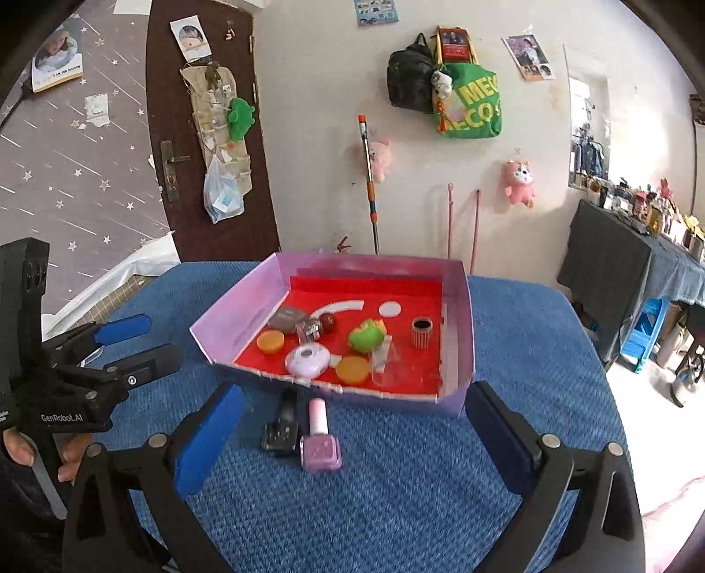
Query: Looking at this photo, what's the depth of the black nail polish bottle at [283, 426] in cm?
Result: 23.5
Query: Tell me which of the red floor at [429, 306] and the pink nail polish bottle at [320, 437] sits nearer to the lens.
Result: pink nail polish bottle
Query: Depth estimate for the blue cloth at [441, 507], please. Give it in cm.
Result: 16.9
Query: Say the depth of the point at [169, 440]. Give it in cm.
Result: 6.3
Query: How much greater is the camera distance to the point at [545, 181] than to the point at [130, 293] in cm?
Result: 39.2
Query: Could you tell me how far apart the red floor at [429, 306] and the blue cloth at [441, 507] really are in cm?
Result: 28.0
